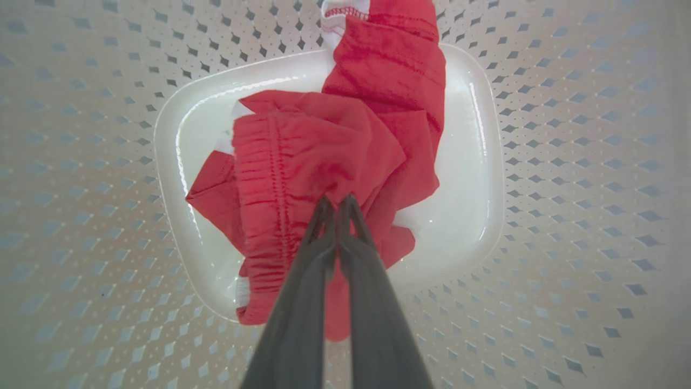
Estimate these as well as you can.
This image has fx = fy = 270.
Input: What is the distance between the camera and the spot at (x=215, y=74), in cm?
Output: 17.6 cm.
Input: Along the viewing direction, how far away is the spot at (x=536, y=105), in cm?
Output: 18.0 cm.
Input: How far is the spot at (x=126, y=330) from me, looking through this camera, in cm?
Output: 12.4 cm.
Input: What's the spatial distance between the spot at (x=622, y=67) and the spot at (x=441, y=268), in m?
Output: 0.175 m.
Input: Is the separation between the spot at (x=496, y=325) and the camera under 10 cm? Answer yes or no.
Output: No.
